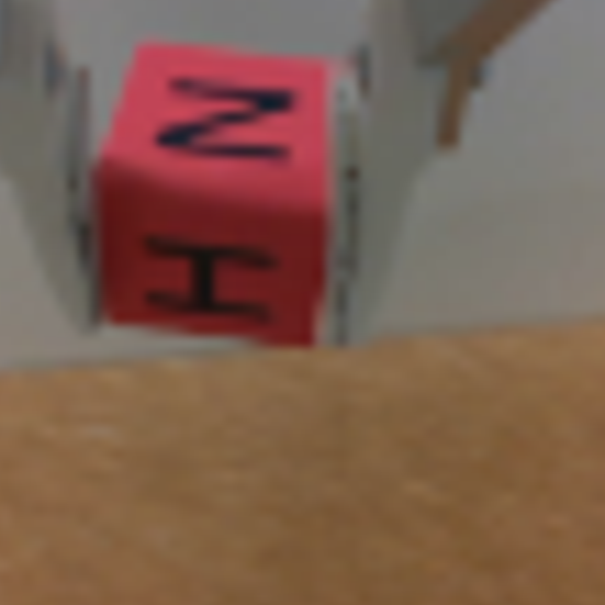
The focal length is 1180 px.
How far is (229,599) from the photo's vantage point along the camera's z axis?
37.3 centimetres

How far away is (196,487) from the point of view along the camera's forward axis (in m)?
0.410

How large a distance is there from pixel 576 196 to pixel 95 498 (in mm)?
203

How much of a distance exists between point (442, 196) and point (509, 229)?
3.0cm

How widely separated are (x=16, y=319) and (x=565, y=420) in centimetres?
20.7

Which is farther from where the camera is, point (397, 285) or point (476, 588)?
point (397, 285)

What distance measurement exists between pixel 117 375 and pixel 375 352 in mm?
100

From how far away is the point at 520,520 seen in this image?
0.390m

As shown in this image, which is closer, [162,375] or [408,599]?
[408,599]

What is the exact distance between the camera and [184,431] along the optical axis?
1.412 feet

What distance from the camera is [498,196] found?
42.9 centimetres

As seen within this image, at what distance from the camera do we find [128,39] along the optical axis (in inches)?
15.80

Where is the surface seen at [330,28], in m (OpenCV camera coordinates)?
(0.010, -0.094, 0.402)

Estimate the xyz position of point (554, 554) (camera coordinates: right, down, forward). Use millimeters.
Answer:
(79, 80, 380)

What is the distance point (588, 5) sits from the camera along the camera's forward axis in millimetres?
389

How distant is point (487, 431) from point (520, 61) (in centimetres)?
12.9

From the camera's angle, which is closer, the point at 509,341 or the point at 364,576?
the point at 364,576

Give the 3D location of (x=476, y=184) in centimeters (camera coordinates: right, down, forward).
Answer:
(6.2, -4.3, 42.6)

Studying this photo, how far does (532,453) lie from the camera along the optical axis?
0.412m

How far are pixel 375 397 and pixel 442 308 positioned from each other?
0.047 metres

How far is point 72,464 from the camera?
0.421m
